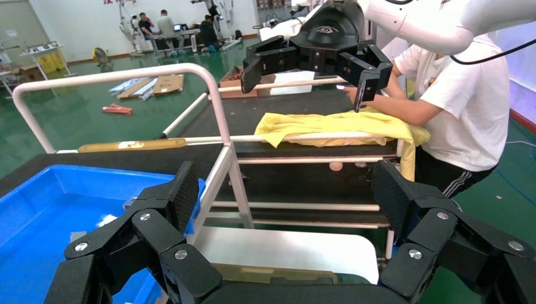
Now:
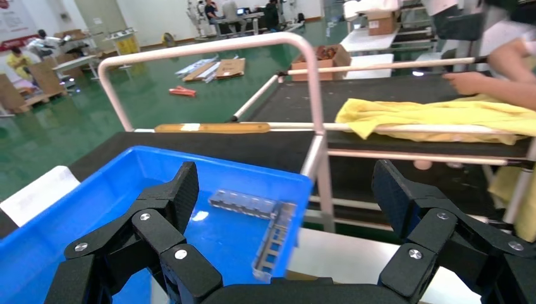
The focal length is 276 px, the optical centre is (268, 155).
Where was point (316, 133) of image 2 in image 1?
[224, 145]
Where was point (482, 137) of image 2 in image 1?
[365, 140]
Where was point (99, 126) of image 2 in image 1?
[18, 150]
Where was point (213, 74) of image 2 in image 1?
[151, 91]
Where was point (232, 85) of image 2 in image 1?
[172, 101]
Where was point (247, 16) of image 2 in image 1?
[184, 33]
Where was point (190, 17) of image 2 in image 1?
[124, 32]
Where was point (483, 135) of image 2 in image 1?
[365, 139]
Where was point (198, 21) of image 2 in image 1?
[133, 37]
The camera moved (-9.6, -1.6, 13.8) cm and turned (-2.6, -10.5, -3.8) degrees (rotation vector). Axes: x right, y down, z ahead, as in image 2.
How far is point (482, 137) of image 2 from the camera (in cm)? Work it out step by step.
Match in image 1: (365, 140)
Lens distortion: small
Corrected for the turn = (365, 140) rotated by (2.6, 10.5, 3.8) degrees = (428, 134)
Disparity in x = 428 - 482 = -54 px
Pixels from centre = 428 - 268 = 160 px
Depth = (focal length × move right - pixels from centre × move ahead) / disparity = (276 × (-9.6) - 160 × 13.8) / (-54) = (-2649.6 - 2208) / (-54) = -4857.6 / (-54) = 90.0 cm
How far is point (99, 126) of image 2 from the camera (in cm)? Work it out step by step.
Match in image 1: (18, 150)
Lens distortion: small
Corrected for the turn = (18, 150) rotated by (2.6, 10.5, 3.8) degrees = (98, 126)
Disparity in x = 98 - 99 = -1 px, too small to triangulate
Depth by eye ≈ 368.6 cm
